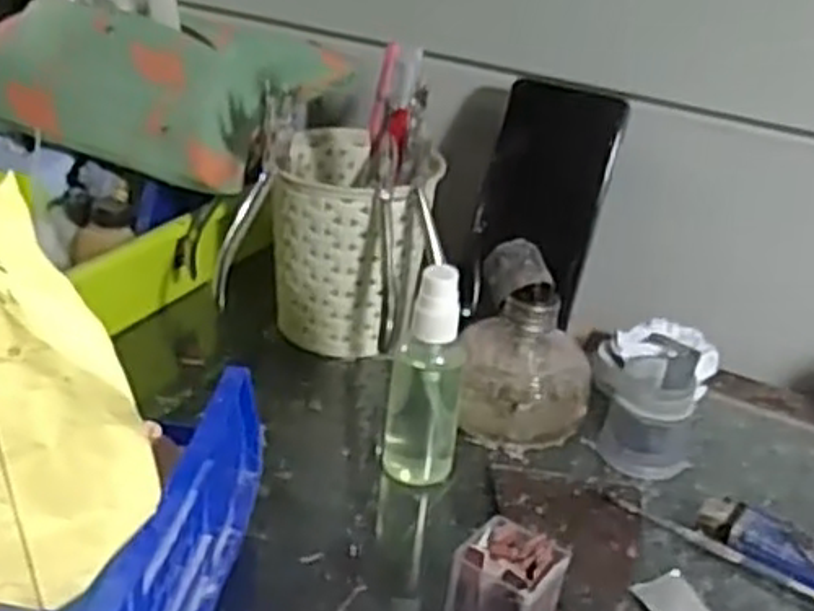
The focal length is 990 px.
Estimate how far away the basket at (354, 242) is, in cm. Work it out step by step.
Edge pixels: (341, 127), (356, 358)
Actual size ~ 14.1 cm
Size in the image = sqrt((356 - 341)**2 + (358 - 127)**2) = 231 px
Depth = focal length * actual size / size in the image = 990 * 14.1 / 231 = 60.4 cm
